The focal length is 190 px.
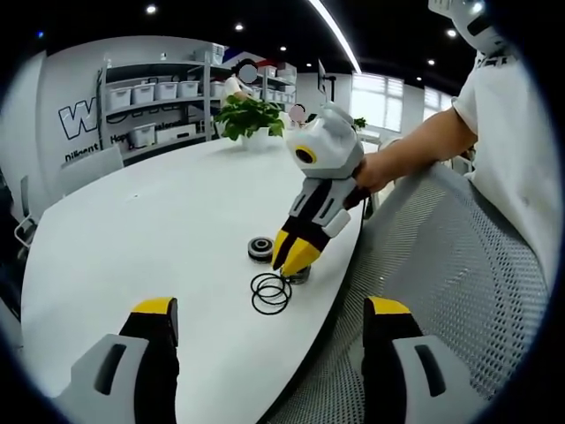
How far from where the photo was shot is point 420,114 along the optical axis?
3615mm

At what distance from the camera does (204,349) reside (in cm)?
14.9

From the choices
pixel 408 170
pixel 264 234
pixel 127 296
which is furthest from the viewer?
pixel 264 234

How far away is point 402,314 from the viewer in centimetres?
7.1

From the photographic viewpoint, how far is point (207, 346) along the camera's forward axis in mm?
152

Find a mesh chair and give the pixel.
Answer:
[415, 266]

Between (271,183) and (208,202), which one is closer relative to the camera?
(208,202)

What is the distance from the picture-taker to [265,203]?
429mm

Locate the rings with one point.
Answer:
[269,292]

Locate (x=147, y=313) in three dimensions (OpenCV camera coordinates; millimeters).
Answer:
(-70, 53, 72)

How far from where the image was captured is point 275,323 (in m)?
0.18

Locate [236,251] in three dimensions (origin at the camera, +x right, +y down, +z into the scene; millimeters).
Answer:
(-65, 58, 287)

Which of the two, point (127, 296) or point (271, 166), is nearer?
point (127, 296)

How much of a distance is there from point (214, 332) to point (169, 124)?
3049 mm

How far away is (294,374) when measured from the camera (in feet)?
0.44

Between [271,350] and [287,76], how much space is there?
491.5 cm

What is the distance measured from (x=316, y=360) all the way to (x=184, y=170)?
74.2 centimetres

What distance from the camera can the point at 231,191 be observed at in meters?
0.48

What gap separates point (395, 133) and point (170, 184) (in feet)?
19.18
